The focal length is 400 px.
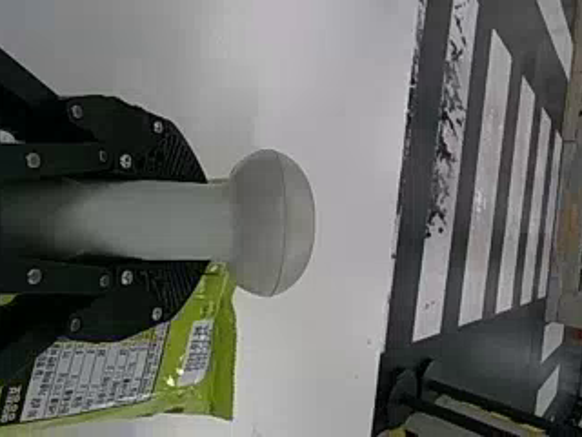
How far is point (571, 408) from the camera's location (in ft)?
28.732

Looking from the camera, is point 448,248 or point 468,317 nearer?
point 448,248

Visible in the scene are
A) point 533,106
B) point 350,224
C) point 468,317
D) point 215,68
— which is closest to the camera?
point 215,68

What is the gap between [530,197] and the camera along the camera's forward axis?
4063mm

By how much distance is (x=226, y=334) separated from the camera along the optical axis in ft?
0.875

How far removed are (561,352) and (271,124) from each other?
847.1 cm

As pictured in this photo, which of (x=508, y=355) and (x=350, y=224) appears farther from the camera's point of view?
(x=508, y=355)

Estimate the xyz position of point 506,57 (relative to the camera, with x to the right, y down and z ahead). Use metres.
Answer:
(1.774, -1.330, 3.073)

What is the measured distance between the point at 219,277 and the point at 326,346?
0.231 m

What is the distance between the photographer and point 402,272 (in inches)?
82.58

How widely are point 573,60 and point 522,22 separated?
267.5cm

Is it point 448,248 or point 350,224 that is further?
point 448,248

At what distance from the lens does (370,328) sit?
49.3cm

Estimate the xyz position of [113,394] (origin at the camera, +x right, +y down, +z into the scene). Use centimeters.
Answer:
(-8.8, 8.8, 20.6)

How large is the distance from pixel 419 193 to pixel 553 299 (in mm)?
4577

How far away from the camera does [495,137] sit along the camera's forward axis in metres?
3.042

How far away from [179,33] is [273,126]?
0.104 m

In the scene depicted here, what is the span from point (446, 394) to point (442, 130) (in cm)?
161.0

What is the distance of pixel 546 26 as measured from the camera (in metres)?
3.962

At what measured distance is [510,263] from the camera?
12.019 ft

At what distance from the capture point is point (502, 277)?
3.528 m

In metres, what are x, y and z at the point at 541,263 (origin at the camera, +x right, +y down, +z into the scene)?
(3.217, 0.576, 4.776)

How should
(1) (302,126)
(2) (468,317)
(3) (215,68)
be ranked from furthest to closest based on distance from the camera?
(2) (468,317) → (1) (302,126) → (3) (215,68)
